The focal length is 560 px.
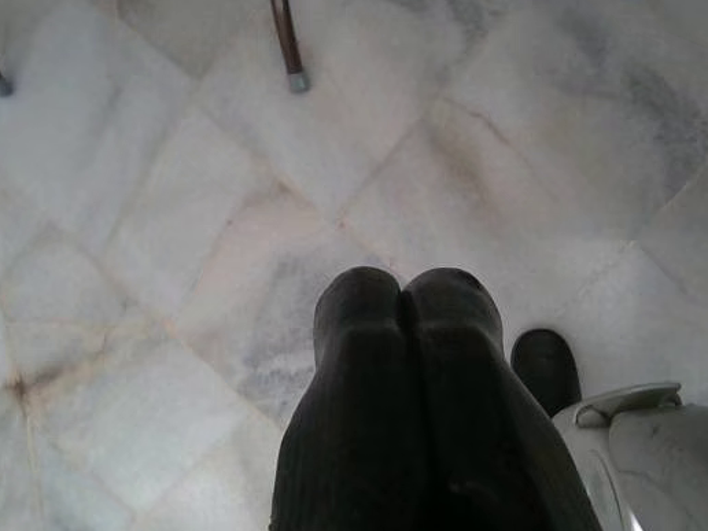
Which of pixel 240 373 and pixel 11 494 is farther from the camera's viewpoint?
pixel 11 494

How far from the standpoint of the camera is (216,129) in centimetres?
71.5

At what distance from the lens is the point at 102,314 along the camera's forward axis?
2.442 feet

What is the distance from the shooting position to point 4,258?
31.16 inches

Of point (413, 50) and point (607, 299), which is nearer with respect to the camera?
point (607, 299)

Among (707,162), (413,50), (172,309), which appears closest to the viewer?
(707,162)

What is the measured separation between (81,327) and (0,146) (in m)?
0.293

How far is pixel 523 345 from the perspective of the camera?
0.606 metres

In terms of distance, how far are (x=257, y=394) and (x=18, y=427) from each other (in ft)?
1.168

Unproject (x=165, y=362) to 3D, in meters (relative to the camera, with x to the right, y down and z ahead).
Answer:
(-0.239, 0.124, 0.718)

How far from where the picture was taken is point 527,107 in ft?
2.051

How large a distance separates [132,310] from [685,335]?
0.649 metres

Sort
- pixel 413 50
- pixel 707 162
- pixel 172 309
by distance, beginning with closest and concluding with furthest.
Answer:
pixel 707 162
pixel 413 50
pixel 172 309

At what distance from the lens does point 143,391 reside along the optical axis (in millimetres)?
723

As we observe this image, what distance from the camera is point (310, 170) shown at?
0.681m

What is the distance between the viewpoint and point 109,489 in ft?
2.393

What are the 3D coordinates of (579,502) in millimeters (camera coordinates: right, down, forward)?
(28, 29, 69)

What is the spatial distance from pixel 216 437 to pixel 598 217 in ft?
1.690

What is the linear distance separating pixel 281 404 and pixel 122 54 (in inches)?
19.97

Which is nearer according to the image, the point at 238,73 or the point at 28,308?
the point at 238,73

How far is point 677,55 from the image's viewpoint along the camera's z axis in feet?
1.946

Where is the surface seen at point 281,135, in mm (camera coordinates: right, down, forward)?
(-88, -159, 692)

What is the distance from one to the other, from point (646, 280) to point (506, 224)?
156 millimetres
